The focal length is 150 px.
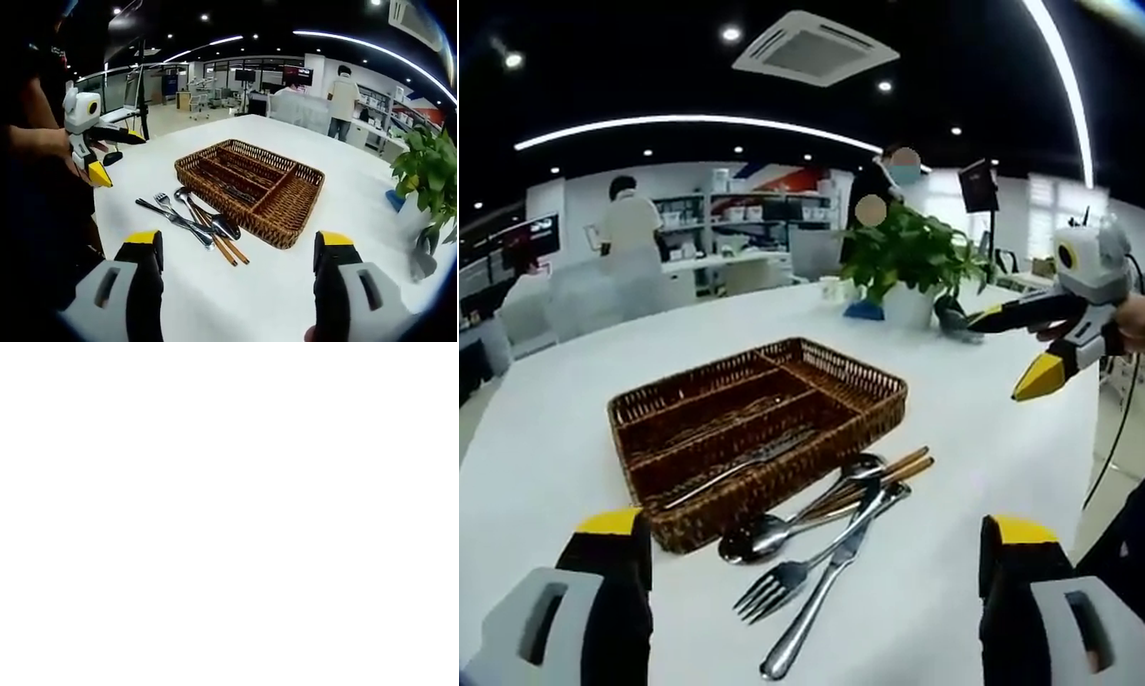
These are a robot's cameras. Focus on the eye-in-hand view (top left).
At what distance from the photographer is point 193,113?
4159 millimetres

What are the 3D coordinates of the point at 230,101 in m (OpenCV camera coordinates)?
(-0.189, -2.225, 4.771)

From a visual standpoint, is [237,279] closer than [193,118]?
Yes

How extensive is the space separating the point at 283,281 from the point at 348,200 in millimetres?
333

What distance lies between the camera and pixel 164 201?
1.064 feet

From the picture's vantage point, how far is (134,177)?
0.41m

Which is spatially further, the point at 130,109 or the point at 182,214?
the point at 130,109

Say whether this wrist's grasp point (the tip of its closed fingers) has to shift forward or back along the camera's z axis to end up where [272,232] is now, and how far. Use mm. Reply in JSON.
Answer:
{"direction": "forward", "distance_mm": 113}

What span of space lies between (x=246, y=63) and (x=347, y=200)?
6071mm

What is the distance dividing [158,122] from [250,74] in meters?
2.69

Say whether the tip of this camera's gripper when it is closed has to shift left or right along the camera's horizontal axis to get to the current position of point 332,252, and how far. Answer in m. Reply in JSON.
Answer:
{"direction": "right", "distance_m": 0.047}

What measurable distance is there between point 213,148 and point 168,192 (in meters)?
0.21

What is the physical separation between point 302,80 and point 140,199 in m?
3.14

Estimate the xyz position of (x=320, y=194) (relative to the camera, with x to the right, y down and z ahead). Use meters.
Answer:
(0.248, 0.081, 0.385)

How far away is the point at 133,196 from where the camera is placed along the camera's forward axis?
1.105 ft

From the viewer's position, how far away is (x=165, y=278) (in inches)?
7.07

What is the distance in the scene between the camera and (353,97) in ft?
4.72

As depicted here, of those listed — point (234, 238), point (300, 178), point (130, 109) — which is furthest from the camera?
point (130, 109)

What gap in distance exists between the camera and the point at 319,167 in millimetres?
522

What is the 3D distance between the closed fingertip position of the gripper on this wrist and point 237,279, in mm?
145

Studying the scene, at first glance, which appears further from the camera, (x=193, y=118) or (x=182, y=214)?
(x=193, y=118)

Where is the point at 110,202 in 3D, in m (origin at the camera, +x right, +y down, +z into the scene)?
(-0.346, 0.099, 0.299)

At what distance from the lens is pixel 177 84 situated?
536.3cm

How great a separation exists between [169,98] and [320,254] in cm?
669.0

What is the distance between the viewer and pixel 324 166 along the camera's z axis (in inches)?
21.20

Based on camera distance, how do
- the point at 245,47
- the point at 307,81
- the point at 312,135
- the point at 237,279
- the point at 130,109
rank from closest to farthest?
the point at 237,279 → the point at 130,109 → the point at 312,135 → the point at 307,81 → the point at 245,47

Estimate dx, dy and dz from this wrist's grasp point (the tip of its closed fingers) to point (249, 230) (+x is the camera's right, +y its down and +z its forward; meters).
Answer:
(0.016, 0.070, 0.151)
